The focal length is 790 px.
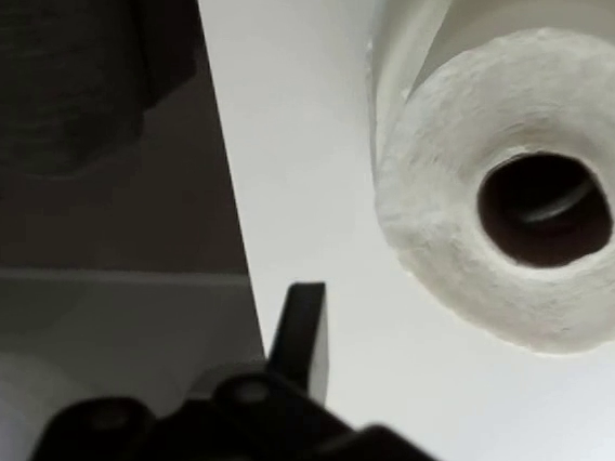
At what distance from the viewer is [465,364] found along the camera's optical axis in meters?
0.640

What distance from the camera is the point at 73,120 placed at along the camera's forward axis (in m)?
1.049

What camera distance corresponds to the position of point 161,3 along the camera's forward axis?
3.943 ft

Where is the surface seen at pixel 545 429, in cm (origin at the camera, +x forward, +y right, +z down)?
(64.8, 19.8, 16.6)

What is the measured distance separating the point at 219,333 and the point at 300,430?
1447mm

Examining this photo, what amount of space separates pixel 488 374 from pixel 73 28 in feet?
2.191

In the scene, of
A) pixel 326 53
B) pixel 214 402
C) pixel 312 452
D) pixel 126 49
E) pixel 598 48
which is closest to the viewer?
pixel 312 452

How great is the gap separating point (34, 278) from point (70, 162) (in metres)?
0.821

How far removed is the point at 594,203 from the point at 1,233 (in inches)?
67.91

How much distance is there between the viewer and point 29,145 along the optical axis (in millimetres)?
1061

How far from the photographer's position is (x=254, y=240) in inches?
25.37

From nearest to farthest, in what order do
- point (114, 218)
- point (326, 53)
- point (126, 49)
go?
point (326, 53), point (126, 49), point (114, 218)

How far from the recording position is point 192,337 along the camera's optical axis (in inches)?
60.83

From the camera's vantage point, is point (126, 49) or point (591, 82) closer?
point (591, 82)

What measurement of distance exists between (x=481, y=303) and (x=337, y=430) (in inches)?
7.37

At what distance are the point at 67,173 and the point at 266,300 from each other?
51.6cm

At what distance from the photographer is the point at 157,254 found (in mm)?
1715

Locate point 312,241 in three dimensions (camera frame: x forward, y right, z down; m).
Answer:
(0.627, 0.005, 0.009)

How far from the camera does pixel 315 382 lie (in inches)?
5.46

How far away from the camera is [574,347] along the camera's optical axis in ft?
0.914

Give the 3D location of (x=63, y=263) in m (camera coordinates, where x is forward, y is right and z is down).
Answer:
(1.802, -0.526, 0.072)

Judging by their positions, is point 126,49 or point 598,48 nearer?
point 598,48

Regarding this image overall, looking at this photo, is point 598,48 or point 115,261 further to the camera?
point 115,261
